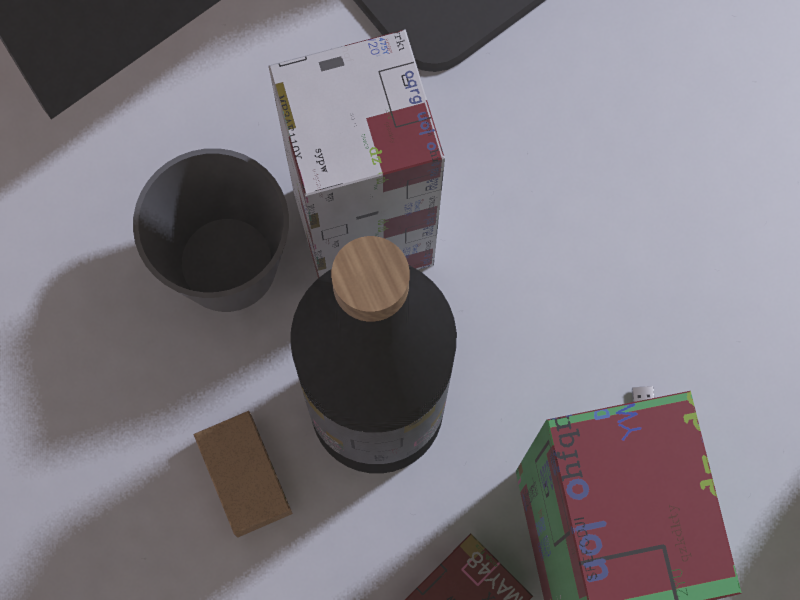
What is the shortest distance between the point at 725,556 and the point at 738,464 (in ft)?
0.65

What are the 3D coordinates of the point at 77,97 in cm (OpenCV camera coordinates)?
(-17.2, -10.8, 82.7)

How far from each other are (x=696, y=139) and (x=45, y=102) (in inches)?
15.01

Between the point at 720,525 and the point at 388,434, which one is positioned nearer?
the point at 720,525

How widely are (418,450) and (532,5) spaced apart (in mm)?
285

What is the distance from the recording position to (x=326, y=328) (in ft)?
2.19

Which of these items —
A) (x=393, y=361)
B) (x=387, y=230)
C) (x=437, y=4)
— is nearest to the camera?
(x=393, y=361)

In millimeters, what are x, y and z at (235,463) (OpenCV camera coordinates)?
(-91, 90, 857)

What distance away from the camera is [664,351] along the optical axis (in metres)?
0.90

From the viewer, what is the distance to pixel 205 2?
835 millimetres

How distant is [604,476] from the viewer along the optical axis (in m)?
0.70

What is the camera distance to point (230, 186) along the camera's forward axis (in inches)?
34.27

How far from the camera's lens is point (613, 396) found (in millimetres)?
891

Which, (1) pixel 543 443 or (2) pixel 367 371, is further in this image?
(1) pixel 543 443

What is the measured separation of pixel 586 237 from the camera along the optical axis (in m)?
0.91

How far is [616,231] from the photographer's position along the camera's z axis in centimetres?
91.4

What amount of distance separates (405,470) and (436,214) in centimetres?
15.9

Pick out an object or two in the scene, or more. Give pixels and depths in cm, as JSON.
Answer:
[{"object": "cup", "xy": [212, 227], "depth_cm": 90.9}]
